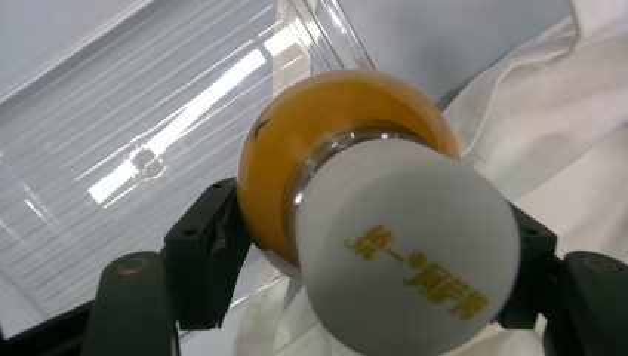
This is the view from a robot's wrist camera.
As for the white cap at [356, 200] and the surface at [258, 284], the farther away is the surface at [258, 284].
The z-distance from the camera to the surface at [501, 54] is 20.5 cm.
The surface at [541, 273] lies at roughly 7.5 cm from the camera.
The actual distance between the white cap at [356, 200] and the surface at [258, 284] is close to 17.6 cm.
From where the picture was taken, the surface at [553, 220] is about 23.3 cm away.
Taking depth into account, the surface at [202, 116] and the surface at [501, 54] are 19.5 cm apart.
